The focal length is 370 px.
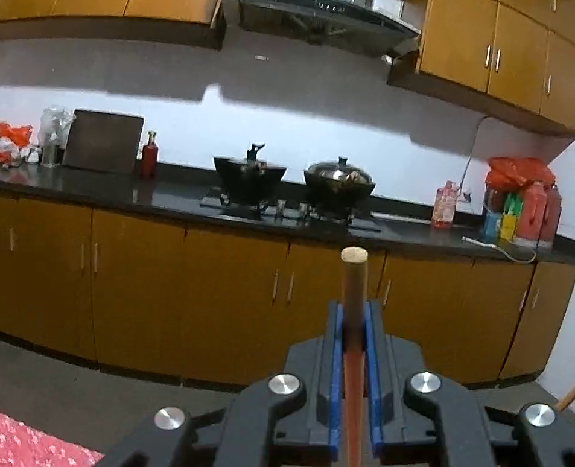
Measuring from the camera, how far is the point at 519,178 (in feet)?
5.682

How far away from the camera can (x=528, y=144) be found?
194.5cm

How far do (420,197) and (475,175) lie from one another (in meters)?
0.384

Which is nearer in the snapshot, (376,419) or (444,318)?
(376,419)

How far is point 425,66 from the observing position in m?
1.441

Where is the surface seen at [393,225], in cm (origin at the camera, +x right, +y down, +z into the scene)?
(48.1, -3.4, 164.0)

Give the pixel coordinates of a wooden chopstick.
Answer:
[353, 371]

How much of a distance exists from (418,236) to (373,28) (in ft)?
3.019

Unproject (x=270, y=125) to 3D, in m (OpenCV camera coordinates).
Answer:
(-0.097, -0.534, 1.803)

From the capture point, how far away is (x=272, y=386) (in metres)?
0.078

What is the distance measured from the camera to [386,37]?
1437mm

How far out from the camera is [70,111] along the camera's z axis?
1.634 m

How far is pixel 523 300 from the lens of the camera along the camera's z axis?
1519 millimetres

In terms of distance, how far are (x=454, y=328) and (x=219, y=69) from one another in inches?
66.08

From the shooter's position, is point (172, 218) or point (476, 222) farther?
point (476, 222)

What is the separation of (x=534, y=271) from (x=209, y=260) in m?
1.473

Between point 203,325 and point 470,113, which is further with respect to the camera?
point 470,113

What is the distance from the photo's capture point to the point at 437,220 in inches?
74.53
